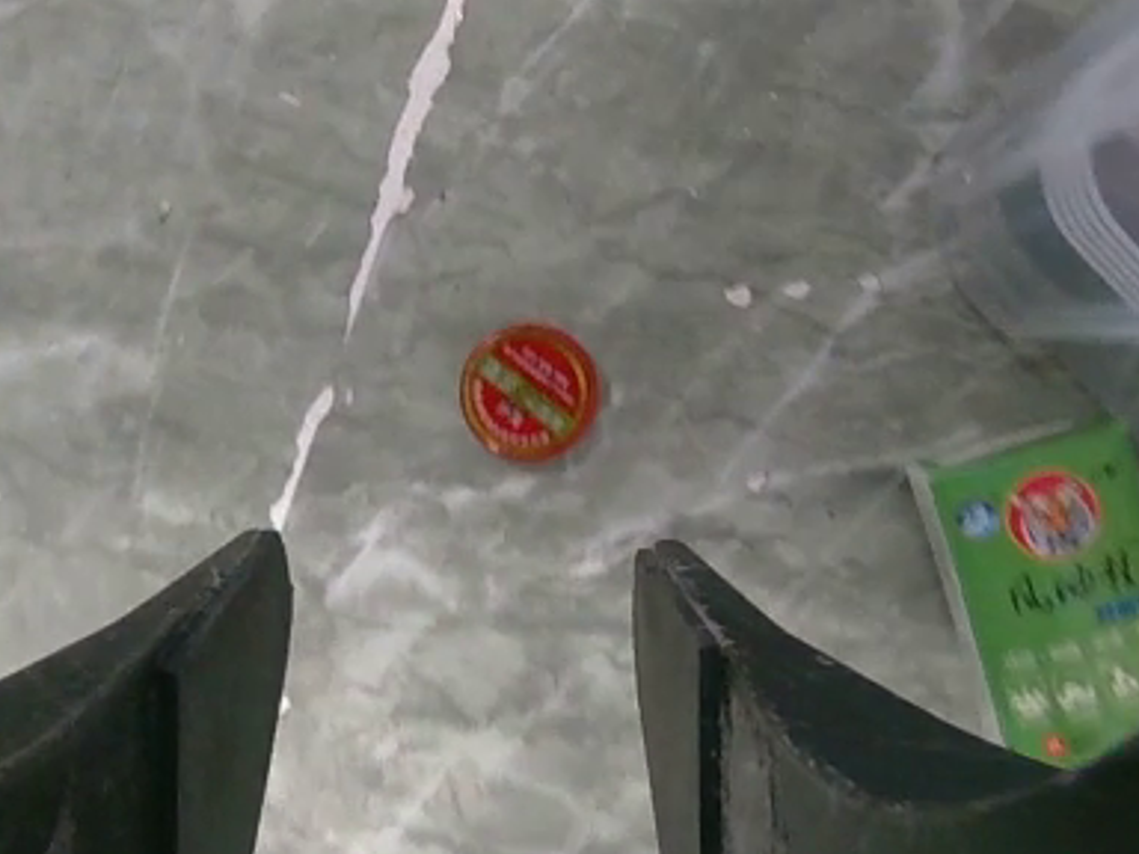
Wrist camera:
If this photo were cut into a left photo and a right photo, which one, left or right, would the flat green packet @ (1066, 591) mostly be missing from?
left
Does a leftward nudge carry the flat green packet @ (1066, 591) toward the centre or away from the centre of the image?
toward the centre
